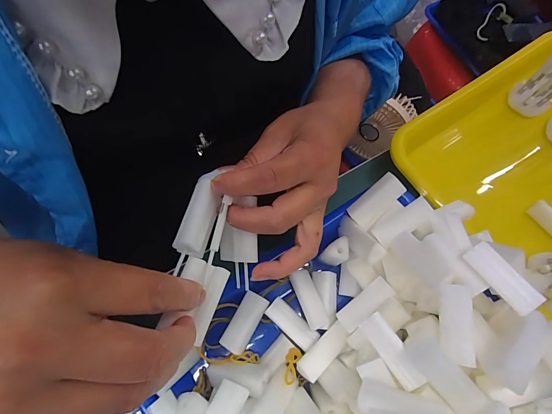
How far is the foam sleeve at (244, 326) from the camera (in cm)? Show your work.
Opposite edges: (260, 295), (229, 350)
Real size ≈ 5.0 cm
Apparent size = √((260 - 229)² + (350 - 295)²) = 63 px
Focal length ≈ 320 px
Depth = focal length · real size / apparent size = 320 · 5.0 / 63 = 25.4 cm
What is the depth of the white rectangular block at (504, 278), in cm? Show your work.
Opposite edges: (471, 248), (535, 309)
Real size ≈ 5.4 cm
Apparent size = √((535 - 471)² + (309 - 248)²) = 88 px
Depth = focal length · real size / apparent size = 320 · 5.4 / 88 = 19.6 cm
